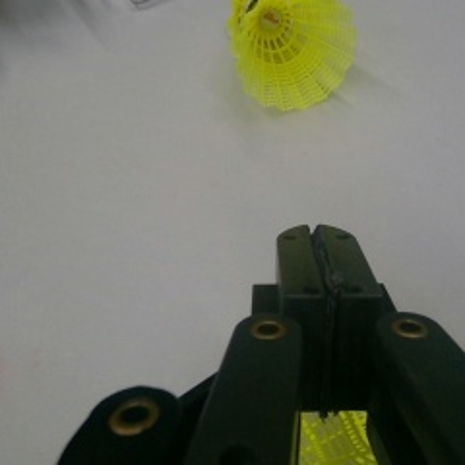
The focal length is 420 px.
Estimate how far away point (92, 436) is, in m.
0.053
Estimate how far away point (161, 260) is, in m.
0.194
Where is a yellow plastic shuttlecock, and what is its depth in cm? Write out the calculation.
Location: (293, 33)
Endpoints: (235, 55), (353, 55)
Apparent span = 353 - 235 = 118 px
True span ≈ 6.6 cm
Depth = focal length × true span / apparent span = 420 × 6.6 / 118 = 23.5 cm
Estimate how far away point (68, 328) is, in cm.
18.1
